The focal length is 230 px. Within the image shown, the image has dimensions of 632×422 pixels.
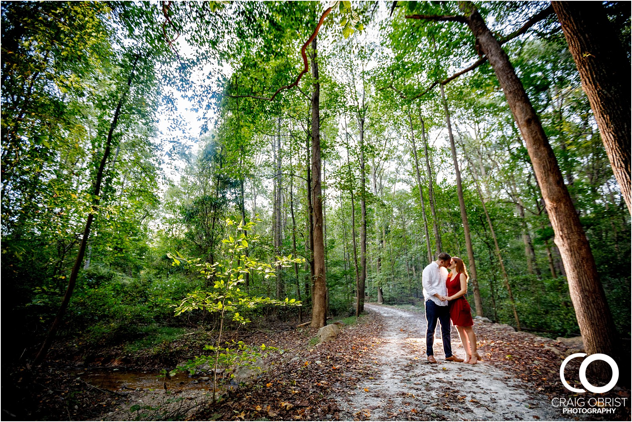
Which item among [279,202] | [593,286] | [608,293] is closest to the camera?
[593,286]

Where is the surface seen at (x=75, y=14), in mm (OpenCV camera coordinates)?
(-4225, -3441, 4035)

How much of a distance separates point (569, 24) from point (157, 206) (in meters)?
11.1

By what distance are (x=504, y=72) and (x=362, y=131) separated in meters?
10.6

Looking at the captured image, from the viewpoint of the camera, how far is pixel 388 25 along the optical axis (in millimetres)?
6801

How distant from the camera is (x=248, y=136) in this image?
825cm

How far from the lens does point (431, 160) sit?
16734mm

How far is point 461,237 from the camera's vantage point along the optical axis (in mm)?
14195

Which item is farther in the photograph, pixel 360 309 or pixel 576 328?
pixel 360 309

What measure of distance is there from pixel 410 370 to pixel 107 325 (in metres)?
9.51

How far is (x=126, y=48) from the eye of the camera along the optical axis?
574 cm

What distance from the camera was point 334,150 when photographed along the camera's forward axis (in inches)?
461

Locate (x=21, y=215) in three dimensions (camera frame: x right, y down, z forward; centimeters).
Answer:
(-500, 7, 390)

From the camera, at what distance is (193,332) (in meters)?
8.28

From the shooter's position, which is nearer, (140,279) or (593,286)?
(593,286)

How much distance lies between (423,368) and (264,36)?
797 centimetres

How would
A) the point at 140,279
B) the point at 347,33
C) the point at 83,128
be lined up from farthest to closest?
1. the point at 140,279
2. the point at 83,128
3. the point at 347,33

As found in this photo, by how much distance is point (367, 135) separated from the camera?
61.0ft

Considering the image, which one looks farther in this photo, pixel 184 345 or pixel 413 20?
pixel 184 345

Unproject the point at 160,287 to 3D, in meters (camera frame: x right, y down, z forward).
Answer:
(-6.23, 3.07, 9.23)

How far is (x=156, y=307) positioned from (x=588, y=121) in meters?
15.3

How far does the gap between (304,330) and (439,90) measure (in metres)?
13.2

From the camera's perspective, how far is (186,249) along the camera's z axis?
1147 cm
